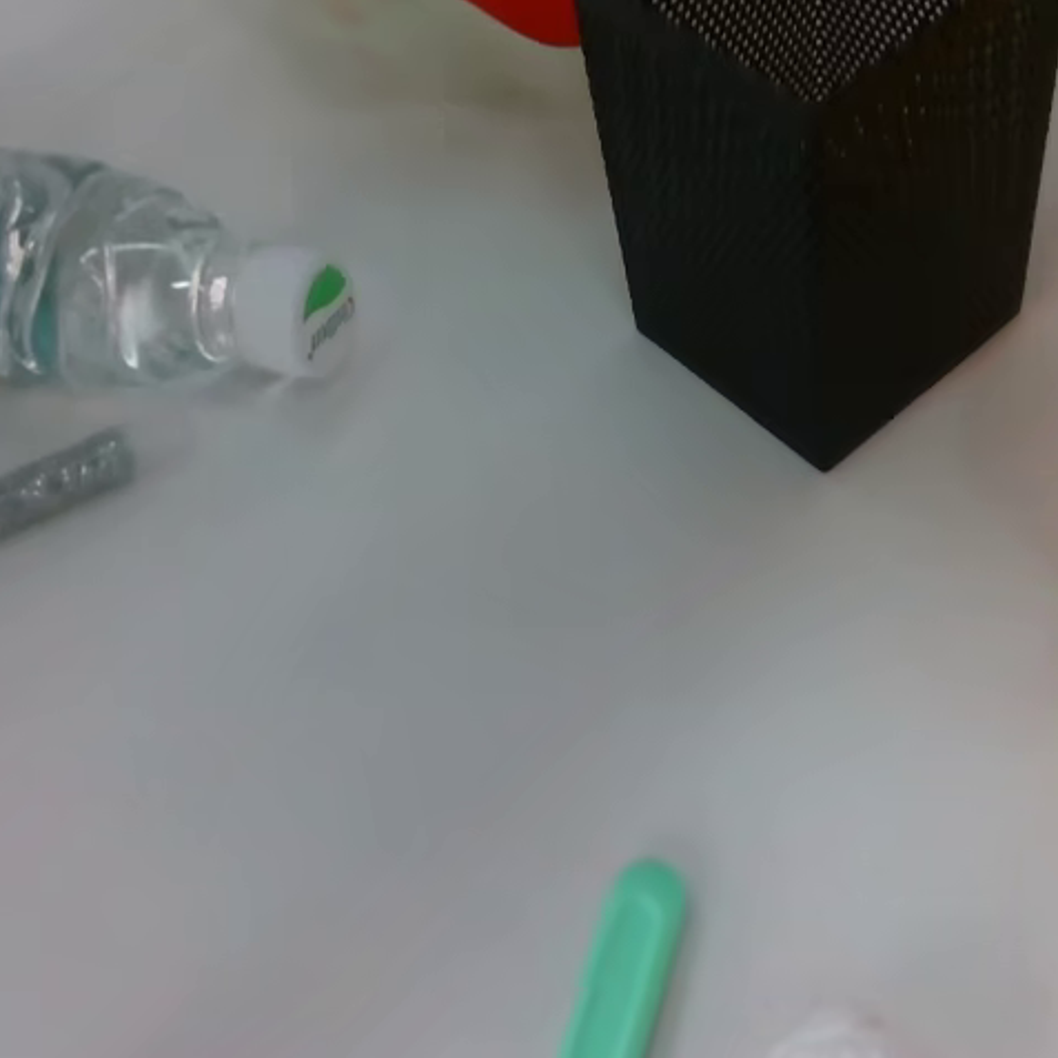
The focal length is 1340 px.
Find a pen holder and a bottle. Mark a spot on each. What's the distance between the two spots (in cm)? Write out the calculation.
Pen holder: pixel (823, 160), depth ≈ 24.6 cm
Bottle: pixel (49, 269), depth ≈ 33.6 cm
Difference across the image ≈ 17.9 cm
Depth difference = 33.6 - 24.6 = 9.0 cm
Straight-line distance = √(difference across the image² + depth difference²) = √(17.9² + 9.0²) = 20.0 cm
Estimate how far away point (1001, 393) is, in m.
0.33
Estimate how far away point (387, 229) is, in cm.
39.5
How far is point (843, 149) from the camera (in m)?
0.25
